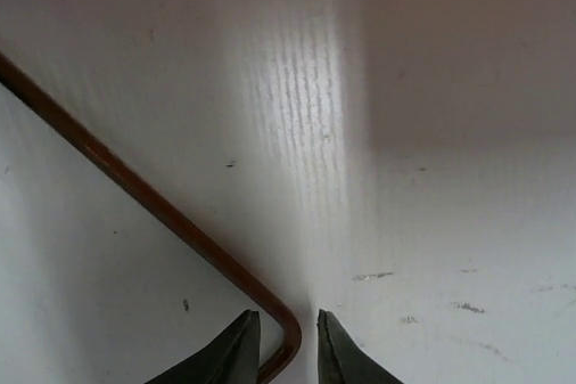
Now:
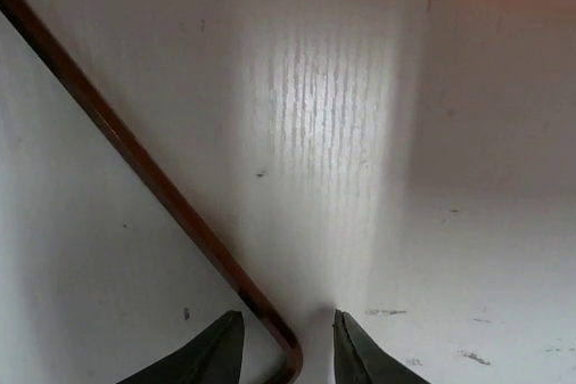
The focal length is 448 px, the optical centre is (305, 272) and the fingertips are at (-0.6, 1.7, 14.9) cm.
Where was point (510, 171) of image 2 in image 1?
[470, 122]
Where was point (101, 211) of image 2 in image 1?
[92, 222]
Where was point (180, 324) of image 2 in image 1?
[181, 315]
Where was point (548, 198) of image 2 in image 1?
[513, 143]
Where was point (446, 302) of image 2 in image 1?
[430, 258]
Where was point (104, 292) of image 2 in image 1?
[107, 296]
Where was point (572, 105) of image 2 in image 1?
[520, 48]
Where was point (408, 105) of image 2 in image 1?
[358, 75]
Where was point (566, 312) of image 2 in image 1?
[552, 251]
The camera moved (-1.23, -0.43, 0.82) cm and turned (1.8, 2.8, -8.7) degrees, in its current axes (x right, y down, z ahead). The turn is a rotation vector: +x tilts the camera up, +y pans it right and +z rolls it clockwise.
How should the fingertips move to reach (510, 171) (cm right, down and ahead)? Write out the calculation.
Match in image 1: (470, 122)
Lens distortion: small
Without the rotation = (470, 122) rotated by (-1.8, -2.8, 8.7) degrees = (463, 164)
Disparity in x = 463 − 510 = -47 px
Pixels from centre = 463 − 305 = 158 px
Depth = (focal length × move right − pixels from centre × move ahead) ÷ disparity = (448 × (-1.23) − 158 × 0.82) ÷ (-47) = (-551.04 − 129.56) ÷ (-47) = -680.6 ÷ (-47) = 14.5 cm
Right of the camera = (x − centre x) × depth ÷ focal length = (510 − 305) × 14.5 ÷ 448 = 6.6 cm
Down from the camera = (y − centre y) × depth ÷ focal length = (171 − 272) × 14.5 ÷ 448 = -3.3 cm
From the fingertips = (right, down, depth) − fingertips = (6.6, -3.3, 14.5) − (-0.6, 1.7, 14.9) = (7.2, -5.0, -0.4) cm
Would closing now pinch that exact spot? no
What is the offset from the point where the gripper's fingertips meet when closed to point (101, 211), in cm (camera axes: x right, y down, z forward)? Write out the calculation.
Match in image 1: (92, 222)
Lens distortion: small
Without the rotation = (92, 222) rotated by (-1.8, -2.8, 8.7) degrees = (75, 201)
Disparity in x = 75 − 101 = -26 px
Pixels from centre = 75 − 305 = -230 px
Depth = (focal length × move right − pixels from centre × move ahead) ÷ disparity = (448 × (-1.23) − (-230) × 0.82) ÷ (-26) = (-551.04 − (-188.6)) ÷ (-26) = -362.44 ÷ (-26) = 13.9 cm
Right of the camera = (x − centre x) × depth ÷ focal length = (101 − 305) × 13.9 ÷ 448 = -6.3 cm
Down from the camera = (y − centre y) × depth ÷ focal length = (211 − 272) × 13.9 ÷ 448 = -1.9 cm
From the fingertips = (right, down, depth) − fingertips = (-6.3, -1.9, 13.9) − (-0.6, 1.7, 14.9) = (-5.7, -3.6, -1.0) cm
Would closing now pinch that exact spot? no
